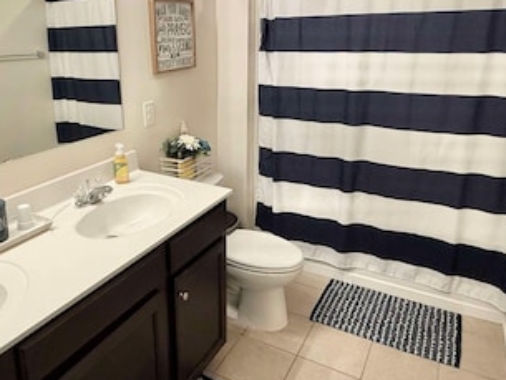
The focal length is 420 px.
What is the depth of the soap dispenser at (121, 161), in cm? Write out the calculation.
Endpoints: (119, 143), (122, 184)
True span ≈ 18.2 cm
Apparent span = √((122 - 119)² + (184 - 143)²) = 41 px
Distance = focal length · true span / apparent span = 420 · 18.2 / 41 = 186.4 cm
